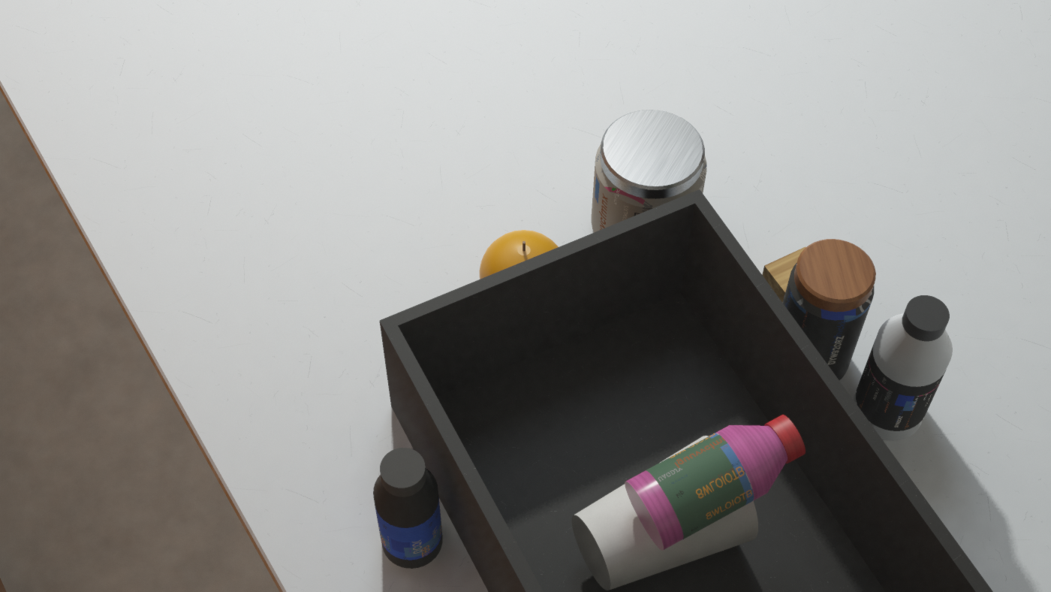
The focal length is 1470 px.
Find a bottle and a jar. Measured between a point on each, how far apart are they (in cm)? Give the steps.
Bottle: pixel (712, 478), depth ≈ 95.3 cm
Jar: pixel (832, 298), depth ≈ 104.0 cm
Difference in the image plane ≈ 15.1 cm
Depth difference = 104.0 − 95.3 = 8.7 cm
Straight-line distance = √(difference in the image plane² + depth difference²) = √(15.1² + 8.7²) = 17.4 cm
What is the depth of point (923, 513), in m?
0.949
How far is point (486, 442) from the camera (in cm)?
110.9
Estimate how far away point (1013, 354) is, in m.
1.160
